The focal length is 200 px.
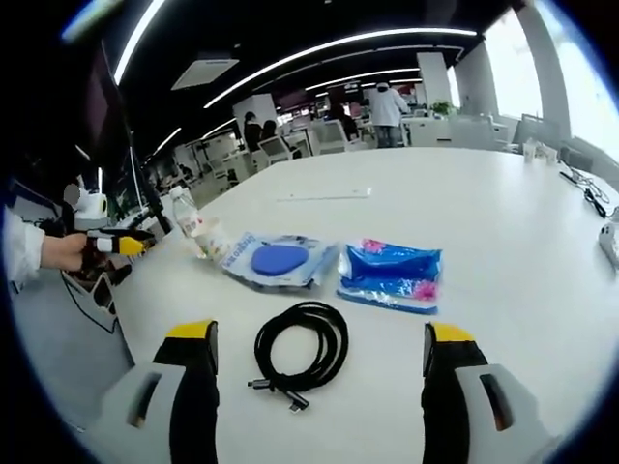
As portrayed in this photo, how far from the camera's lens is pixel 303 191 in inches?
24.70

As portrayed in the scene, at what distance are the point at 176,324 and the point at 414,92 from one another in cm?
592.4

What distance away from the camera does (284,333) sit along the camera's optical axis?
223 mm

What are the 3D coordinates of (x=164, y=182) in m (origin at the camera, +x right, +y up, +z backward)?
(-4.279, 1.471, -4.346)

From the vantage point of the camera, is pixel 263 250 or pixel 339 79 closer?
pixel 263 250

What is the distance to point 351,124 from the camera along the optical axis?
2.455 meters

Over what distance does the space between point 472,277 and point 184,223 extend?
533 mm

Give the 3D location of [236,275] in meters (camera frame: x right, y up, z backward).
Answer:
(-0.140, -0.068, -0.323)

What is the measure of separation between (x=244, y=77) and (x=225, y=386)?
4.951m

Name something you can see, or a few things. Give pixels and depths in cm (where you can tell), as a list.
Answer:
- pad packet (277, 261): 33.1 cm
- bottle (189, 221): 38.3 cm
- black cable (300, 353)

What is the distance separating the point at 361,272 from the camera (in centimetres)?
26.1

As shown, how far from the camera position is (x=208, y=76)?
7.422 ft

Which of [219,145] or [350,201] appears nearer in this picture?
[350,201]

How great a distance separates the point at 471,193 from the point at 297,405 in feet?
1.721

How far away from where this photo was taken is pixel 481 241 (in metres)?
0.256

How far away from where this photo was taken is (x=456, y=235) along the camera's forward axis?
0.288 m

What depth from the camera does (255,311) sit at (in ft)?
0.860

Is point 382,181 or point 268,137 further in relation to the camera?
point 268,137
